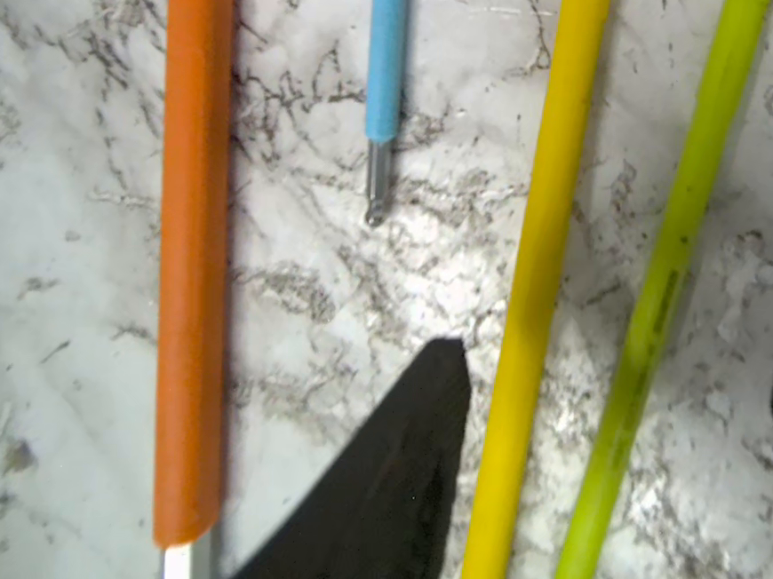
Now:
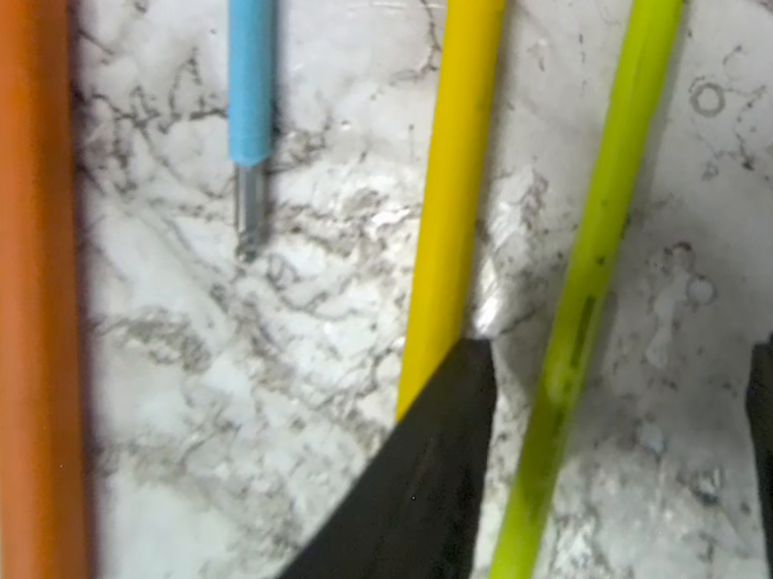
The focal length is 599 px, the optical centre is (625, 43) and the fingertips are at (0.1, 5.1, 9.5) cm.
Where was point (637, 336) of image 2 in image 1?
[710, 312]
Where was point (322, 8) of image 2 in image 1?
[447, 11]
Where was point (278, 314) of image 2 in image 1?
[395, 274]
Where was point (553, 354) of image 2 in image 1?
[637, 322]
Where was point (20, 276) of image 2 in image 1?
[186, 229]
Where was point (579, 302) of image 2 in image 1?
[664, 275]
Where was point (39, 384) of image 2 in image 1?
[195, 324]
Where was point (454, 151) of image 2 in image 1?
[558, 141]
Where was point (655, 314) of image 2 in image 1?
[727, 293]
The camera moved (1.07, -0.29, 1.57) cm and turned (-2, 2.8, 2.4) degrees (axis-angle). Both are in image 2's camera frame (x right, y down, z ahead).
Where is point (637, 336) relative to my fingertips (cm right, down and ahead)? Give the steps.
Same point in image 1: (710, 312)
Lens distortion: small
Corrected for the turn = (710, 312) rotated by (2, -2.8, -2.4) degrees = (690, 283)
Disparity in x = 690 - 637 = 53 px
Pixels from centre = 690 - 625 = 65 px
Depth = (focal length * move right - pixels from centre * move ahead) / disparity = (599 * 1.07 - 65 * 1.57) / 53 = (640.93 - 102.05) / 53 = 538.88 / 53 = 10.2 cm
Right of the camera ≈ 0.2 cm
Down from the camera ≈ 4.7 cm
Offset = (right, down, depth) - fingertips = (0.2, 4.7, 10.2) - (0.1, 5.1, 9.5) = (0.1, -0.4, 0.7) cm
Between the fingers? maybe
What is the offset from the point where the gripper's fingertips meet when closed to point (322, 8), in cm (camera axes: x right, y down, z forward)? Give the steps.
Same point in image 1: (447, 11)
Lens distortion: small
Corrected for the turn = (447, 11) rotated by (2, -2.8, -2.4) degrees = (413, -2)
Disparity in x = 413 - 322 = 91 px
Pixels from centre = 413 - 625 = -212 px
Depth = (focal length * move right - pixels from centre * move ahead) / disparity = (599 * 1.07 - (-212) * 1.57) / 91 = (640.93 - (-332.84)) / 91 = 973.77 / 91 = 10.7 cm
Right of the camera = (x - centre x) * depth / focal length = (322 - 625) * 10.7 / 599 = -5.4 cm
Down from the camera = (y - centre y) * depth / focal length = (8 - 43) * 10.7 / 599 = -0.6 cm
Offset = (right, down, depth) - fingertips = (-5.4, -0.6, 10.7) - (0.1, 5.1, 9.5) = (-5.5, -5.7, 1.2) cm
Between the fingers? no
